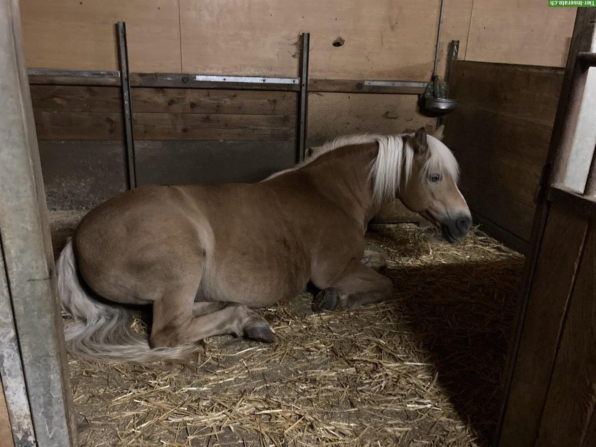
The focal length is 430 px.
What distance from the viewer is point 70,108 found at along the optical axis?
14.2 ft

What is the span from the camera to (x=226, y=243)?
8.61 ft

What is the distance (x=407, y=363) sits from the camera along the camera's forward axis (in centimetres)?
241

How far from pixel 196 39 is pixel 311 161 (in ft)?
6.64

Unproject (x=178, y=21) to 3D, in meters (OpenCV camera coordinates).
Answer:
(-1.18, -2.00, 4.25)

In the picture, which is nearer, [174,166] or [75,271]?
[75,271]

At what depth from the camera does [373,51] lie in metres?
4.70

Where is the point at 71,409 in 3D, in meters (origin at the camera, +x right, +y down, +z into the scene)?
(-0.86, 0.70, 1.62)

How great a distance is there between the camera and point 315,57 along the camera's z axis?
4.60 meters

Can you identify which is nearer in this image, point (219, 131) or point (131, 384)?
point (131, 384)

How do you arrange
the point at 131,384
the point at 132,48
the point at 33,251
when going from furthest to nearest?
1. the point at 132,48
2. the point at 131,384
3. the point at 33,251

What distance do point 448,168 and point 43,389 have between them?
107 inches

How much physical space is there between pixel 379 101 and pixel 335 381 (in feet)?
11.4

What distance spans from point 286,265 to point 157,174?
246cm

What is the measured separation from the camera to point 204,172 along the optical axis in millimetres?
4719

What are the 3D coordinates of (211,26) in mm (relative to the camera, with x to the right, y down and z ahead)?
(-875, -1988, 4328)

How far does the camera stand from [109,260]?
7.66ft

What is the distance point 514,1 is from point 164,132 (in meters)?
4.22

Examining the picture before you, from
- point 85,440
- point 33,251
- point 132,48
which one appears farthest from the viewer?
point 132,48

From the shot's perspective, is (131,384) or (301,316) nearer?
(131,384)

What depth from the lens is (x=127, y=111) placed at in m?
4.35

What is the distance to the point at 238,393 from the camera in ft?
7.11

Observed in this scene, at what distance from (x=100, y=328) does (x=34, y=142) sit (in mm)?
1506
